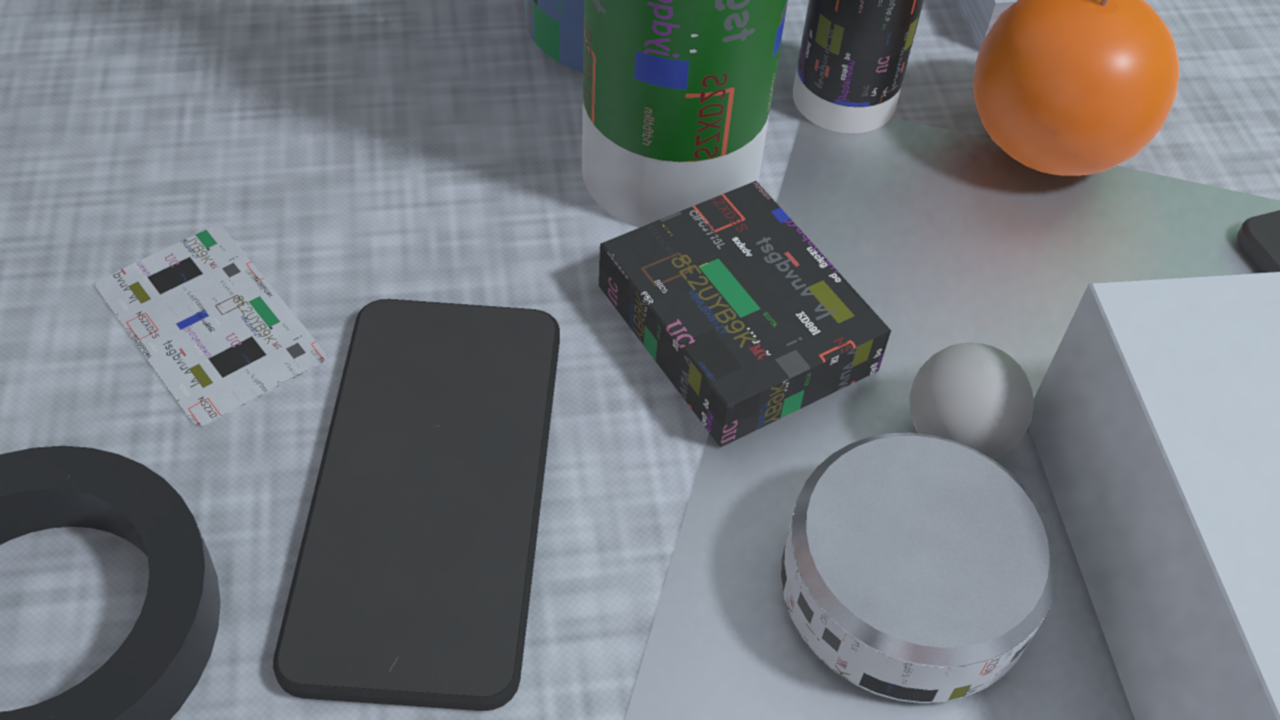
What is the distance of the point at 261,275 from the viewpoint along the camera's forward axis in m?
0.52

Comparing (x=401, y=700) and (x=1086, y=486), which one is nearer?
(x=401, y=700)

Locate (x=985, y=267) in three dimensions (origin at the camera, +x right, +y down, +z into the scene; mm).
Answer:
(141, -38, 537)

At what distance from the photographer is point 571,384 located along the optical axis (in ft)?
1.61

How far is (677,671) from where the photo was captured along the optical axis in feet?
1.38

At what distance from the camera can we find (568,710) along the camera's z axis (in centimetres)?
41.2

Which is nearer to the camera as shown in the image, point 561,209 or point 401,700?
point 401,700

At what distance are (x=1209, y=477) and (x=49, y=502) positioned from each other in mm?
363

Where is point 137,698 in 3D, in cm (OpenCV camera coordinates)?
(-14.6, 9.9, 38.3)

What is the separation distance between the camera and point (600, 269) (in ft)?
1.68

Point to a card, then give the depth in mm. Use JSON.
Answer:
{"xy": [210, 324], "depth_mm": 499}

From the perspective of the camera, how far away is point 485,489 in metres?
0.45

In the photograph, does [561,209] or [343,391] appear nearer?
[343,391]

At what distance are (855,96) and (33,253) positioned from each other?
34.3cm

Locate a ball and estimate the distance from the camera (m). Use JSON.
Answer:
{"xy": [973, 398], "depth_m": 0.446}

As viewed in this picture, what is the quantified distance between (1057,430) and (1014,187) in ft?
0.47

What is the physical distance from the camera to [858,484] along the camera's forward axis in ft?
1.40

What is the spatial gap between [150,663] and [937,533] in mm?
244

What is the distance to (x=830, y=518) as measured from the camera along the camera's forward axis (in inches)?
16.48
